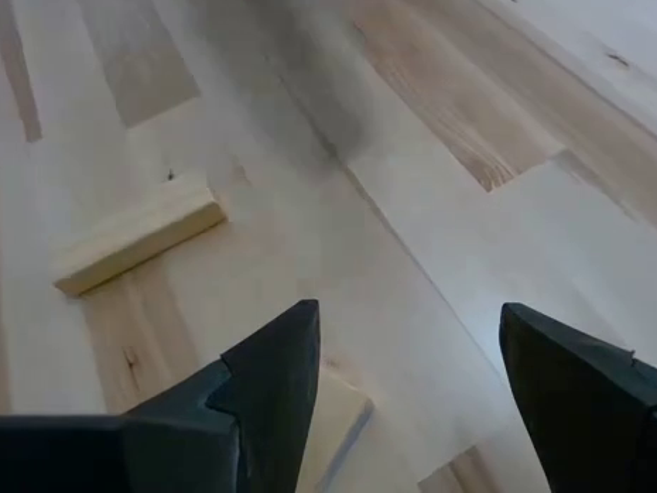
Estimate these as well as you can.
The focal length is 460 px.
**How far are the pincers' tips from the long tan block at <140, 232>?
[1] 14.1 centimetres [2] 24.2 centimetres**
[1]

